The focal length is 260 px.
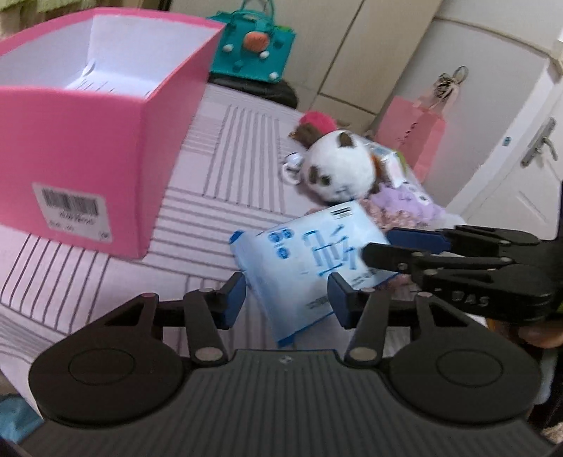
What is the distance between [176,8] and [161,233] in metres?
0.951

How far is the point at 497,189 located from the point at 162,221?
973mm

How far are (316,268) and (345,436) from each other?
0.423ft

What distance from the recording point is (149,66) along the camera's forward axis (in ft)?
0.920

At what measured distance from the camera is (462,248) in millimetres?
164

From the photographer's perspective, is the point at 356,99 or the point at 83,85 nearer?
the point at 83,85

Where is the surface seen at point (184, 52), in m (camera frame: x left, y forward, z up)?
(0.130, 0.279, 0.218)

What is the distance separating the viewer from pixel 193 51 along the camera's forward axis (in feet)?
0.918

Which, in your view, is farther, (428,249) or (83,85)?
(83,85)

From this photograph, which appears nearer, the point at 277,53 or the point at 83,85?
the point at 83,85

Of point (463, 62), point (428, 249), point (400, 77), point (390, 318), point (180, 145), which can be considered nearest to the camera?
point (390, 318)

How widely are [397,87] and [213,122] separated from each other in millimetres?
1106

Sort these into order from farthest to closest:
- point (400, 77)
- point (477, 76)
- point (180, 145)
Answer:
point (400, 77) → point (477, 76) → point (180, 145)

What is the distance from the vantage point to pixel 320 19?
2.597 ft

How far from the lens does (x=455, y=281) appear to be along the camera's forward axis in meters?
0.101

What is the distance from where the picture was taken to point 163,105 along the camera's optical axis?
0.331 feet

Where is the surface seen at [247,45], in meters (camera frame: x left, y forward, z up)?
(0.108, 0.669, 0.523)

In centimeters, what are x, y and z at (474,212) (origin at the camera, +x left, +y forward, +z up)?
(-68.4, 76.0, 1.6)

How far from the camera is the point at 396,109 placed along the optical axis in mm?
924

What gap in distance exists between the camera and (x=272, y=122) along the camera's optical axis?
0.349 m

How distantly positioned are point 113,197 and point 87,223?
0.102 feet

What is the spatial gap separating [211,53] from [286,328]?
0.273 meters

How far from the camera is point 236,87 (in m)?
0.761
